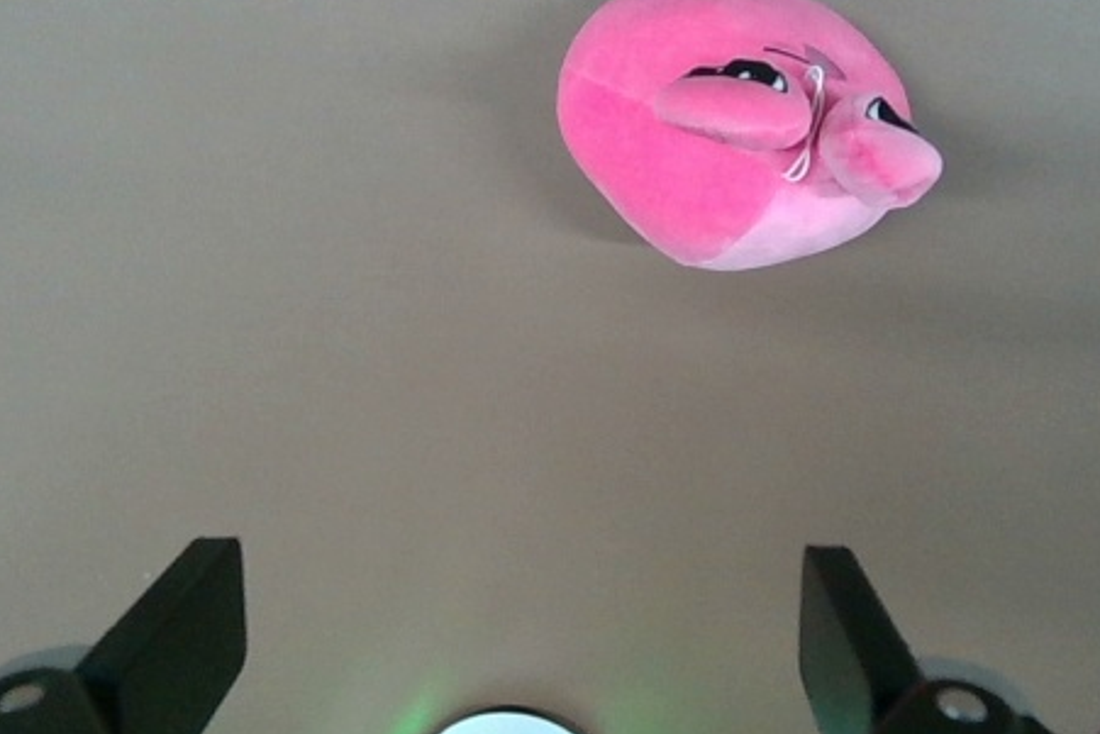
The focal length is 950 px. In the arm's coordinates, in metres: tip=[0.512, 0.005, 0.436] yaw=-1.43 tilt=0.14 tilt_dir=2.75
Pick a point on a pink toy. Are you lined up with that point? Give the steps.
Pink toy: at (730, 113)
Where the gripper would land: (616, 203)
Offset right in the picture ≈ 0.054 m
Offset up in the picture ≈ 0.067 m
Picture right, in the arm's axes = (cos(yaw), sin(yaw)) = (cos(-1.43), sin(-1.43)) = (0.140, -0.990)
Picture up, in the arm's axes = (-sin(yaw), cos(yaw)) = (0.990, 0.140)
Move = offset right · picture right + offset up · picture up = 0.054 · (0.140, -0.990) + 0.067 · (0.990, 0.140) = (0.074, -0.044) m
Target = tip + move = (0.512, 0.005) + (0.074, -0.044) = (0.586, -0.039) m
Length of the move = √(0.074² + (-0.044)²) = 0.086 m
Lined up (within 0.02 m)? 0.086 ≥ 0.02, so no
